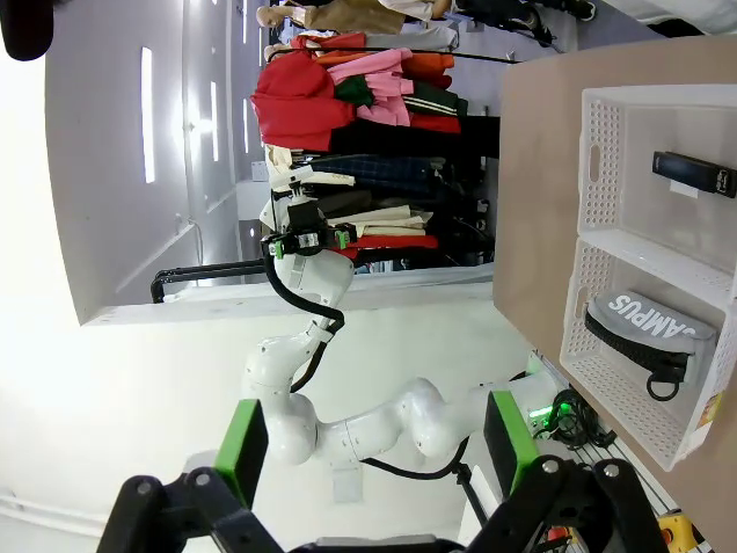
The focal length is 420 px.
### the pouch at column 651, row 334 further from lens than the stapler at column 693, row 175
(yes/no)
yes

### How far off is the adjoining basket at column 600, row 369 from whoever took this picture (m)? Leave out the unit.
0.58

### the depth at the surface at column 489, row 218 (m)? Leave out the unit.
3.05

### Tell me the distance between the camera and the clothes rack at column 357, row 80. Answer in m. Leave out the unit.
1.67

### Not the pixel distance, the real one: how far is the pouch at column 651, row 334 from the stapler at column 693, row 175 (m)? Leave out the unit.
0.20

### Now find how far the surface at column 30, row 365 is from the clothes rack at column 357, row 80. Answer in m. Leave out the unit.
2.28

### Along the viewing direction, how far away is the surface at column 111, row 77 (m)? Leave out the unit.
2.08

